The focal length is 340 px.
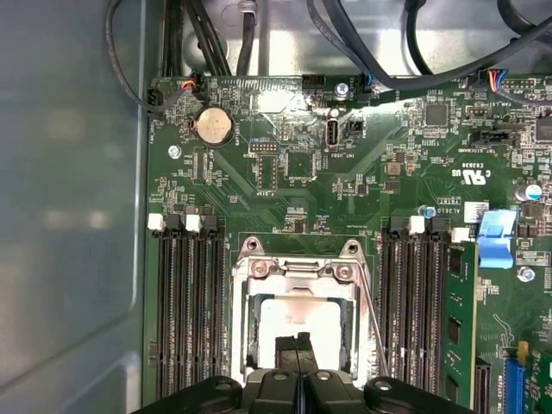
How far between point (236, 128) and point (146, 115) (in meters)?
0.053

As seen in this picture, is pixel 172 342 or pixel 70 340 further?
pixel 172 342

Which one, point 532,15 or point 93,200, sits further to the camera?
point 532,15

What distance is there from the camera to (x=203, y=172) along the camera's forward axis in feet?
0.642

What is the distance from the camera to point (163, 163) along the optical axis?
0.198 meters

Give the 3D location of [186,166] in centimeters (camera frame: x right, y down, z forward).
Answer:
(-5.0, -2.5, 19.7)

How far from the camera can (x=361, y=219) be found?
18.9 cm

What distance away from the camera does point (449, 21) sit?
0.654 ft

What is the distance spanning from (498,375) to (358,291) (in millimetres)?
88

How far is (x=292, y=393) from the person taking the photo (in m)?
0.098

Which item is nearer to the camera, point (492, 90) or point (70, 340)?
point (70, 340)

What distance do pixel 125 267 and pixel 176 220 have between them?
0.038 m

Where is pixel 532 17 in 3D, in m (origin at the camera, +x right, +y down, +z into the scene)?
(0.150, -0.112, 0.197)

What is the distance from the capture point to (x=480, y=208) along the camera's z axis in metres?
0.184

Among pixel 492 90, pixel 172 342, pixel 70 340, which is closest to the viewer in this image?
pixel 70 340

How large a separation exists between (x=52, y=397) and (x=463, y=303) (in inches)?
7.07

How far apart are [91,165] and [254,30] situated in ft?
0.419

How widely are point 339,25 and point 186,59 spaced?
0.113 meters

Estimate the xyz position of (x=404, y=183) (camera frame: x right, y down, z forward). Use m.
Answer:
(0.072, -0.015, 0.187)

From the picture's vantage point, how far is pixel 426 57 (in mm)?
200

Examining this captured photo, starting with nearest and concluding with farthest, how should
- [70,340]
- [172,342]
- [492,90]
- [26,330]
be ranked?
[26,330] < [70,340] < [492,90] < [172,342]

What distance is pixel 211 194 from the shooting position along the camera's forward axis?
195mm

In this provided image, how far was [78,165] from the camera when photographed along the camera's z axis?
5.57 inches
